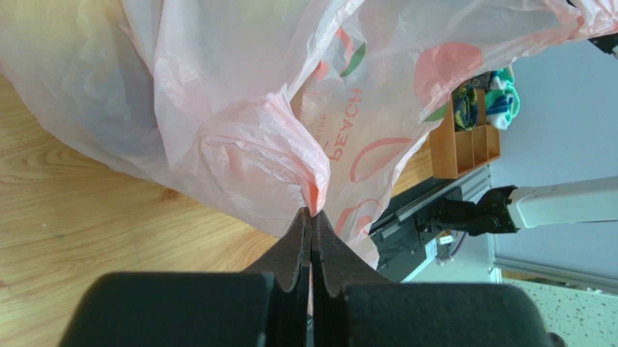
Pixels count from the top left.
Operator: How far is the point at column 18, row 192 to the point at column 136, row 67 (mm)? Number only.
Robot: 126
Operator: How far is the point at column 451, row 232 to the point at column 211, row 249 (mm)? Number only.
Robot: 554
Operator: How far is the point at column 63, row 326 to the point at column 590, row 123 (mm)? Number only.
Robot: 948
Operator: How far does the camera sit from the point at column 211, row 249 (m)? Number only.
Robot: 0.33
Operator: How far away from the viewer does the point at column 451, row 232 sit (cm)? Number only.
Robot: 69
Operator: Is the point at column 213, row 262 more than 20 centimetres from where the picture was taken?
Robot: yes
